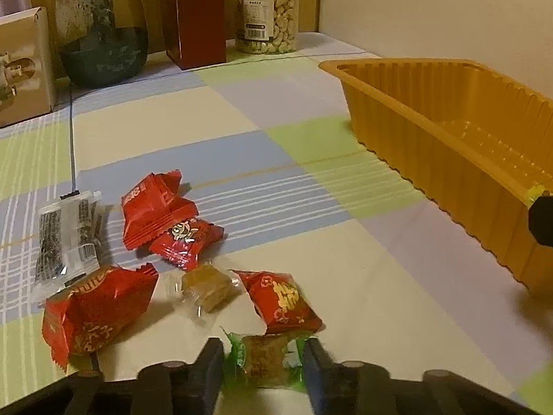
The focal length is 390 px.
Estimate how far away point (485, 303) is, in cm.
19.6
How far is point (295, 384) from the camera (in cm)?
16.2
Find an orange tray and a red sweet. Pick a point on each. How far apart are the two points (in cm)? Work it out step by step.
Orange tray: pixel (439, 141), depth ≈ 20.6 cm
Red sweet: pixel (276, 297), depth ≈ 17.6 cm
Gap across the image ≈ 12.8 cm
Depth gap = 20.6 - 17.6 = 3.0 cm
Distance = sqrt(gap across the image^2 + depth gap^2) = sqrt(12.8^2 + 3.0^2) = 13.1 cm
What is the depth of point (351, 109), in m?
0.30
